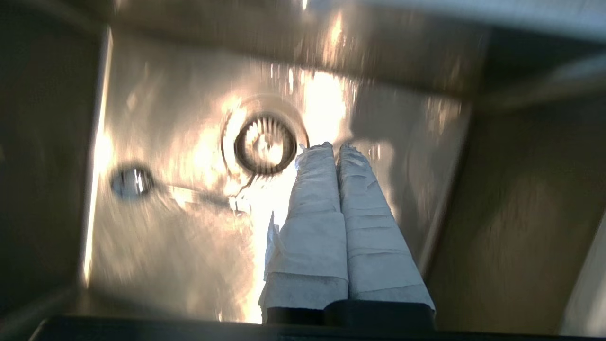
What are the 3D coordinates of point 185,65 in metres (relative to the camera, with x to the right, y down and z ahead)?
(-0.161, -0.144, 0.410)

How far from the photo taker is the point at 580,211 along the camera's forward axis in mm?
192

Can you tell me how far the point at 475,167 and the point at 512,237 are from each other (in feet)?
0.336

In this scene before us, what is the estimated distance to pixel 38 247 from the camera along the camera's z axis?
0.386 meters

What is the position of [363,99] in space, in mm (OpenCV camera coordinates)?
(77, -95, 397)

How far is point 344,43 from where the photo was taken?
0.320m

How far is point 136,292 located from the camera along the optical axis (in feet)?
1.515

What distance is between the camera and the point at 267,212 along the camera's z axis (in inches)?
17.05

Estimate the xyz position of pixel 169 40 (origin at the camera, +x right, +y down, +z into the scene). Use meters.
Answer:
(-0.180, -0.176, 0.404)

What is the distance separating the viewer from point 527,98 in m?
0.260

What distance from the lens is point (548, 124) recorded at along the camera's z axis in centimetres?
22.9

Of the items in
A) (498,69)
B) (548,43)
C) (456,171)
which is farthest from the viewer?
(456,171)

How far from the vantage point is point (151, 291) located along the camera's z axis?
46.1cm

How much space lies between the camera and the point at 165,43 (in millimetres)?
406

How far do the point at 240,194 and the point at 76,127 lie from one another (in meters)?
0.234

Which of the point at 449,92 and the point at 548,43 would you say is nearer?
the point at 548,43

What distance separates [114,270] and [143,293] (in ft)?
0.188

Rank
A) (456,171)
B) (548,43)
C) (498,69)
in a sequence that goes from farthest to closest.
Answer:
(456,171), (498,69), (548,43)

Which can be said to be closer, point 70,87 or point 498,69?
point 498,69

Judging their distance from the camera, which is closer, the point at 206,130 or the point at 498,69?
the point at 498,69

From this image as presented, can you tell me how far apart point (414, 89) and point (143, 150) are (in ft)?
1.256

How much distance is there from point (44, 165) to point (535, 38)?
1.709ft

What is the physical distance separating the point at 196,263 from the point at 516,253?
400mm
